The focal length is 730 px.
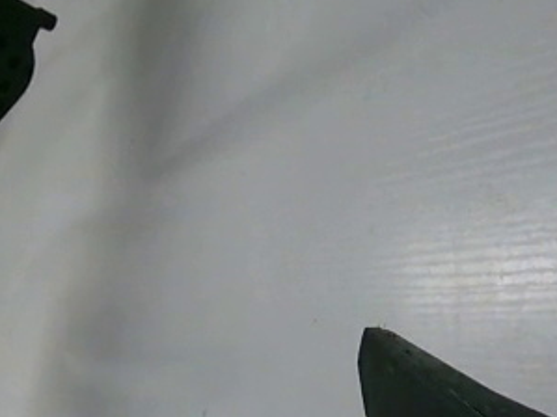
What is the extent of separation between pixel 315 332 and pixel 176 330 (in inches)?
4.31

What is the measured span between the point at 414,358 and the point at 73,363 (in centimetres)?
42.9

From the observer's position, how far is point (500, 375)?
11.18 inches

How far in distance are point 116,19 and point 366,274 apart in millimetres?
266

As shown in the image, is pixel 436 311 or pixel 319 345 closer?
pixel 436 311

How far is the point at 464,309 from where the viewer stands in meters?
0.30

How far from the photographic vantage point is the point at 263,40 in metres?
0.38

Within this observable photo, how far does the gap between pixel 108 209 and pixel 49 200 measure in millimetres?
87

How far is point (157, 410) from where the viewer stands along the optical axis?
0.43 metres

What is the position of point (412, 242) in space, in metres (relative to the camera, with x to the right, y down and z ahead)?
(0.055, 0.015, 0.314)

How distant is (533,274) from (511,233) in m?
0.02

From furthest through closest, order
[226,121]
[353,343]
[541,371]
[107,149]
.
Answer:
[107,149] > [226,121] > [353,343] > [541,371]

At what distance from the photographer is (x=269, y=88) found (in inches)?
14.96

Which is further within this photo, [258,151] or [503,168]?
[258,151]

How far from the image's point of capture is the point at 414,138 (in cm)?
31.7

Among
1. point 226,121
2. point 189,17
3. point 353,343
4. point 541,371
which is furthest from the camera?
point 189,17

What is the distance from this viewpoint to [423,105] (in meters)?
0.32

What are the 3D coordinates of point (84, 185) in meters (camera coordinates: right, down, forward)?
(-0.137, -0.017, 0.507)

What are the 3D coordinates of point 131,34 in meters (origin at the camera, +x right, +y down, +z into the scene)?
(-0.096, -0.113, 0.473)

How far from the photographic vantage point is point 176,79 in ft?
1.43

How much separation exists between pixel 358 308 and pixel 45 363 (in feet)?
1.01

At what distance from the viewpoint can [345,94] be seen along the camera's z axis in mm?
344

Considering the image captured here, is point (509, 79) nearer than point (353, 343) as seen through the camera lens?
Yes
